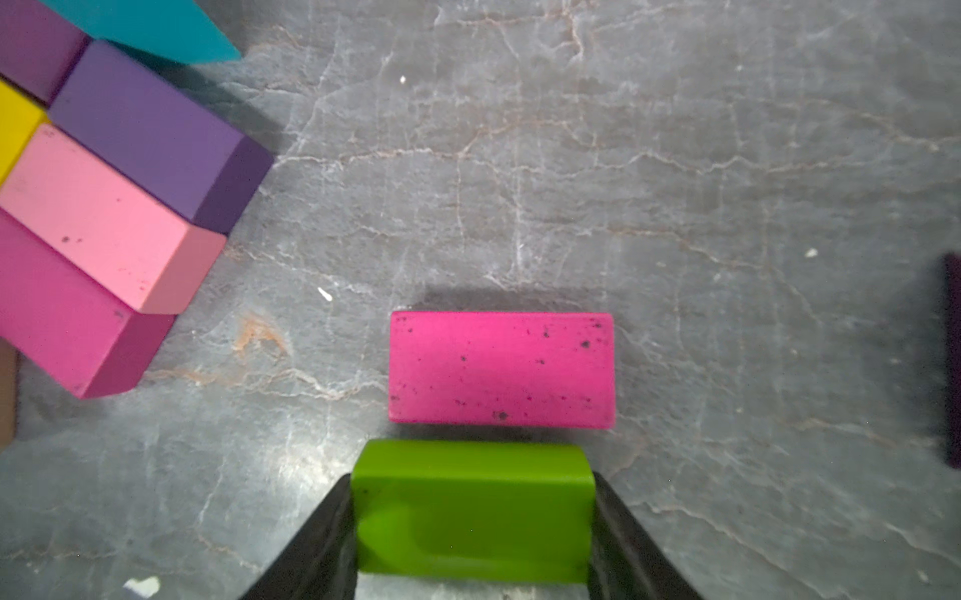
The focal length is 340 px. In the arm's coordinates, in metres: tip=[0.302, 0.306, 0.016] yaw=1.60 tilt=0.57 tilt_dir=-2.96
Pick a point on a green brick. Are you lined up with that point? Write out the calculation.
Green brick: at (471, 509)
Going straight down, the gripper lands at: (472, 490)
Error right in the image ≈ 0.001 m
Error up in the image ≈ 0.000 m
Image right, in the arm's axes = (cos(yaw), sin(yaw)) = (cos(1.60), sin(1.60)) = (-0.029, 1.000)
Image up, in the arm's axes = (-sin(yaw), cos(yaw)) = (-1.000, -0.029)
Move = error right × image right + error up × image up = 0.001 × (-0.029, 1.000) + 0.000 × (-1.000, -0.029) = (0.000, 0.001) m
New position = tip + move = (0.302, 0.306) + (0.000, 0.001) = (0.302, 0.307) m
Length of the move = √(0.000² + 0.001²) = 0.001 m
Lined up (within 0.02 m)? 0.001 < 0.02, so yes
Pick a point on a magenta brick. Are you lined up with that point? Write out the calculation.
Magenta brick: at (502, 370)
Going straight down, the gripper lands at: (472, 490)
Error right in the image ≈ 0.009 m
Error up in the image ≈ 0.032 m
Image right, in the arm's axes = (cos(yaw), sin(yaw)) = (cos(1.60), sin(1.60)) = (-0.029, 1.000)
Image up, in the arm's axes = (-sin(yaw), cos(yaw)) = (-1.000, -0.029)
Move = error right × image right + error up × image up = 0.009 × (-0.029, 1.000) + 0.032 × (-1.000, -0.029) = (-0.032, 0.008) m
New position = tip + move = (0.302, 0.306) + (-0.032, 0.008) = (0.270, 0.314) m
Length of the move = √((-0.032)² + 0.008²) = 0.033 m
Lined up (within 0.02 m)? 0.033 ≥ 0.02, so no
